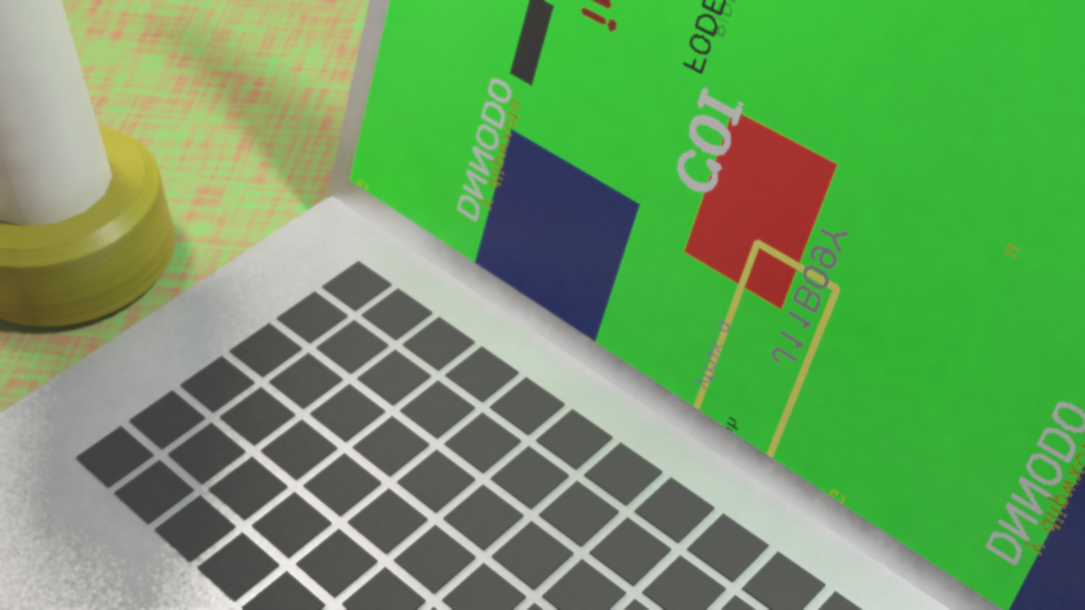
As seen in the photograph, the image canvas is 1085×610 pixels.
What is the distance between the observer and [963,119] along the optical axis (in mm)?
368

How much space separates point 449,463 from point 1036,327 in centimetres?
16.7

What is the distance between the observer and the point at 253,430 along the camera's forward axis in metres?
0.445

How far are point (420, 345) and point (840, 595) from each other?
5.90 inches

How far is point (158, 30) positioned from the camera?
61.0 centimetres

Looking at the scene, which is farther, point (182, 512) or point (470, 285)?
point (470, 285)

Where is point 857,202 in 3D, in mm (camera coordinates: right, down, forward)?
(82, -27, 391)

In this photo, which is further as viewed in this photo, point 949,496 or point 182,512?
point 182,512

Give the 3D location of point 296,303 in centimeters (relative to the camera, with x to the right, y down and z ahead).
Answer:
(-7.9, 0.0, 48.2)

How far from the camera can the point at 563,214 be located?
1.491ft

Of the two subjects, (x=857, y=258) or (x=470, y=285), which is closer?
(x=857, y=258)

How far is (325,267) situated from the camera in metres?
0.494

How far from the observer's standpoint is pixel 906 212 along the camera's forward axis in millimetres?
382

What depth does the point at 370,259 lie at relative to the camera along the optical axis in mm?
497

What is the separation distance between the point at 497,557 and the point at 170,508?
95 mm

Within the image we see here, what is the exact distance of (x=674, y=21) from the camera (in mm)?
415

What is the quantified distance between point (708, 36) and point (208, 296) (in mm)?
185

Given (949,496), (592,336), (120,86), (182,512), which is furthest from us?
(120,86)

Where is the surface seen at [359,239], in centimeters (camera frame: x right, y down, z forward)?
(-6.1, -2.2, 50.4)

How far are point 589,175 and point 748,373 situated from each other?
7.6 cm

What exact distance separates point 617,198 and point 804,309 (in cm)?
6.7

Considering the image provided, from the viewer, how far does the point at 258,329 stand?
1.560 ft

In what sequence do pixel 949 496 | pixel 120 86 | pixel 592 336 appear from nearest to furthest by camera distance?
pixel 949 496 → pixel 592 336 → pixel 120 86
